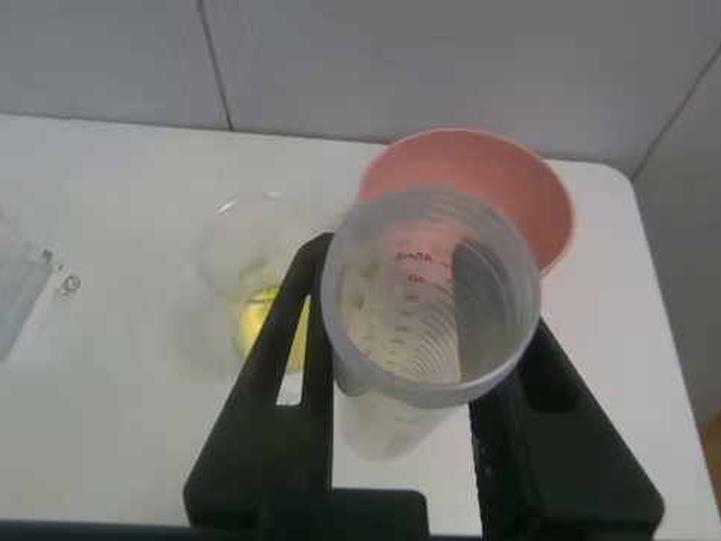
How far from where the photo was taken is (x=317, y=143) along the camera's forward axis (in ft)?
1.555

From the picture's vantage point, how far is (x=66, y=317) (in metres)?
0.364

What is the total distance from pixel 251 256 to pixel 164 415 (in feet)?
0.456

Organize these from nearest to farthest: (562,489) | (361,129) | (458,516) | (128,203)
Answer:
(562,489)
(458,516)
(128,203)
(361,129)

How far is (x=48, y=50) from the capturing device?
0.431m

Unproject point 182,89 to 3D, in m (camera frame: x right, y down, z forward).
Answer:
(-0.165, -0.168, 0.450)

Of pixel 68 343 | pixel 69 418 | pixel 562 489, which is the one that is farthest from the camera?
pixel 68 343

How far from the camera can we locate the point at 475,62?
1.307 ft

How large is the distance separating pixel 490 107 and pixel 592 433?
402 millimetres

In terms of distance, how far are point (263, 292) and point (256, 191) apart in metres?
0.109

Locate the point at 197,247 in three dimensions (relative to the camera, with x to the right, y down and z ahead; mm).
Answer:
(-135, -19, 403)

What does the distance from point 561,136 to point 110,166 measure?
0.420 meters

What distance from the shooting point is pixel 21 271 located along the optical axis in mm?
381

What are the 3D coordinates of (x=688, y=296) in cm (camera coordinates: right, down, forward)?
(42.0, 3.4, 62.3)

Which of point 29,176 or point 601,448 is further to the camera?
point 29,176

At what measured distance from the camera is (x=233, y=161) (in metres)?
0.460

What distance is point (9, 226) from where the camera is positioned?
1.357ft

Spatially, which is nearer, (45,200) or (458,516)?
(458,516)

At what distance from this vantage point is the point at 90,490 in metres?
0.296

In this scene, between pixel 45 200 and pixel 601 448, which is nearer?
pixel 601 448

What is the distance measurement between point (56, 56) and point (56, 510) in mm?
378

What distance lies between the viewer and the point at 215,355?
0.349 m

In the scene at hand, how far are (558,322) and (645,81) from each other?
0.210 m
